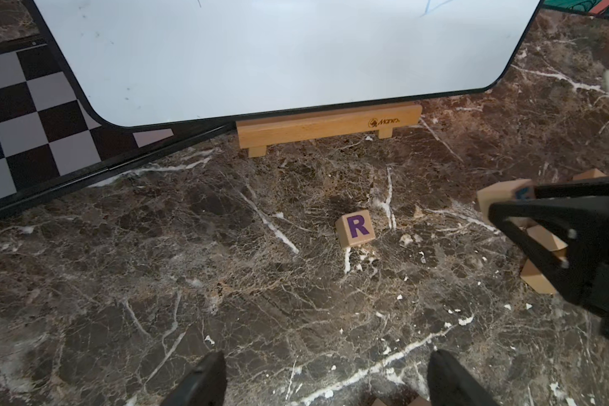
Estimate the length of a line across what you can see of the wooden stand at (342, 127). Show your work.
Actual span ≈ 18.7 cm
Endpoints: (239, 140), (419, 118)
Span in pixels = √((419 - 239)² + (140 - 118)²) = 181 px
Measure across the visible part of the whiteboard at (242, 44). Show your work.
Actual span ≈ 40.8 cm
Endpoints: (56, 44), (517, 44)
Span in pixels = 517 - 56 = 461 px
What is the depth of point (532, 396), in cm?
29.7
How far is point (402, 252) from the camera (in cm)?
31.3
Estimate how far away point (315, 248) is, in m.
0.294
